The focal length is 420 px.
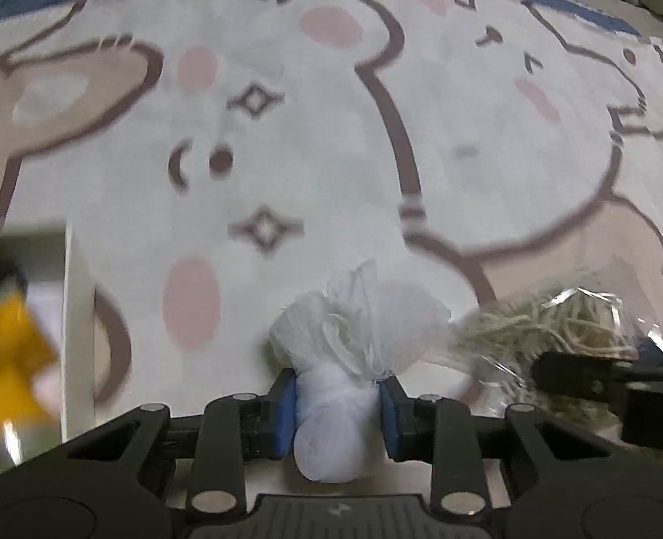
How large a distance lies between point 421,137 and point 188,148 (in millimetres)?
141

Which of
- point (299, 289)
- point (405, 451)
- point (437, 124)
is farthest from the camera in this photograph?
point (437, 124)

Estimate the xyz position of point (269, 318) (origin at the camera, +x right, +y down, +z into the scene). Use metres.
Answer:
(-0.028, 0.022, 0.189)

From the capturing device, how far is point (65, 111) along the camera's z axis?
0.23 meters

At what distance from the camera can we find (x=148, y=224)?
0.679ft

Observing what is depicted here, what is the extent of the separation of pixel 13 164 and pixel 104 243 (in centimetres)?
10.2

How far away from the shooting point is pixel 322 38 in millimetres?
277

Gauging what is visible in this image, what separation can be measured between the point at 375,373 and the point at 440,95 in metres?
0.21

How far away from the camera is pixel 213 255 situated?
0.20 metres

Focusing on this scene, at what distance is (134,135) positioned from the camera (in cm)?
23.3

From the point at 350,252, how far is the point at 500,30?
27.5 centimetres

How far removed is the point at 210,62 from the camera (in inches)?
10.32

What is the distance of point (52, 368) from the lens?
156 mm

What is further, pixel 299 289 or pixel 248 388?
pixel 299 289

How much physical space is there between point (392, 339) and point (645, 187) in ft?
0.93

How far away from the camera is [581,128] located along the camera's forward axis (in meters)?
0.29

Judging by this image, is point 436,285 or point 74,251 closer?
point 74,251

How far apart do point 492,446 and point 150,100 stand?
0.27 metres

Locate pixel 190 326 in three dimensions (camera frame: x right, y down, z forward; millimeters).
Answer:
(-64, 26, 184)

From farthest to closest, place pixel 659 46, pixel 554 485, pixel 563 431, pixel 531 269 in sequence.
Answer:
pixel 659 46 → pixel 531 269 → pixel 563 431 → pixel 554 485

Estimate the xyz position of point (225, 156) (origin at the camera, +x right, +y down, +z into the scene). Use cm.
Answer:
(-6.1, -6.5, 23.3)

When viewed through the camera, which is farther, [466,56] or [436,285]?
[466,56]

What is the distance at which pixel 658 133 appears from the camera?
318 mm
